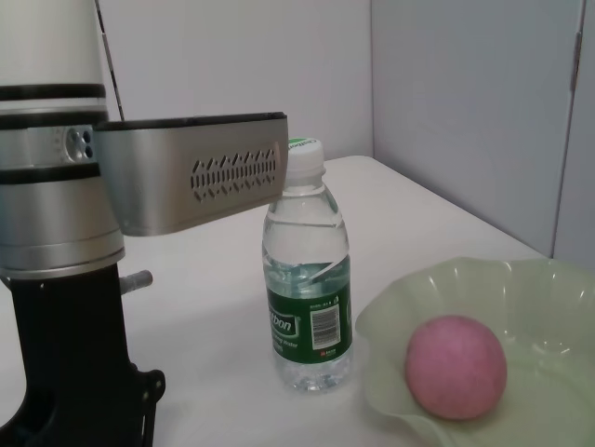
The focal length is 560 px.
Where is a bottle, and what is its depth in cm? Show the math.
Pixel: (304, 235)
Edges: (264, 267), (348, 262)
Span in pixels = sqrt((348 - 264)^2 + (267 - 262)^2) = 84 px
Actual span ≈ 5.8 cm
Distance from the camera = focal length * actual span / span in pixels = 560 * 5.8 / 84 = 38.7 cm
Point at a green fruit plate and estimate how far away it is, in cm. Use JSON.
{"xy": [535, 303], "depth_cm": 43.7}
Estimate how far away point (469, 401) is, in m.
0.35
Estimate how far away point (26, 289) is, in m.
0.25
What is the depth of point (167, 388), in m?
0.43
